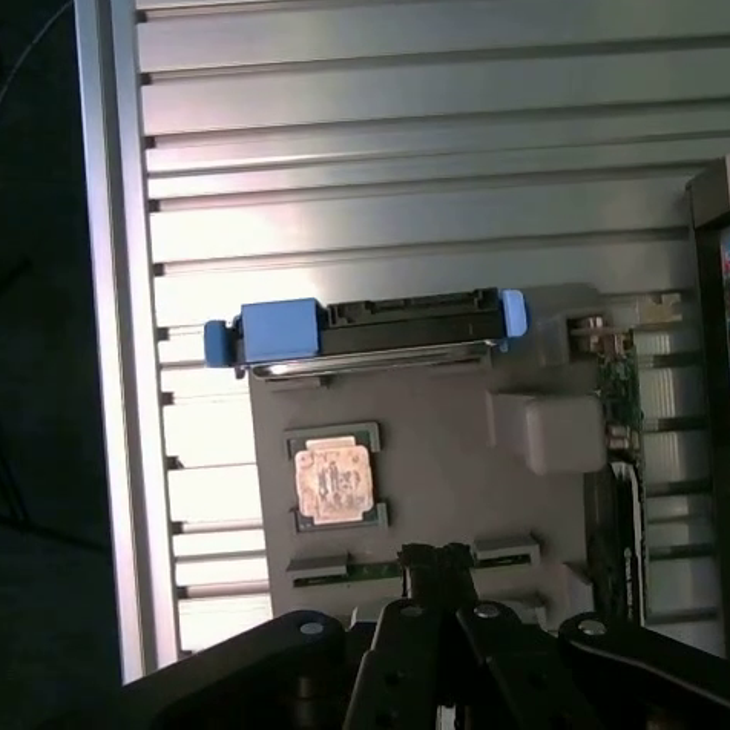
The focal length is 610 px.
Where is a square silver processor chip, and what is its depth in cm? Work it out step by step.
Pixel: (333, 476)
Edge pixels: (330, 439), (337, 522)
Size in the image = sqrt((337 - 330)^2 + (522 - 439)^2) = 83 px
Actual size: about 4.8 cm
Depth = focal length * actual size / size in the image = 610 * 4.8 / 83 = 35.3 cm
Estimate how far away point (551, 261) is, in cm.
37.3
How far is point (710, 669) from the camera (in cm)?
8.7
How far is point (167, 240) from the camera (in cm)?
37.1
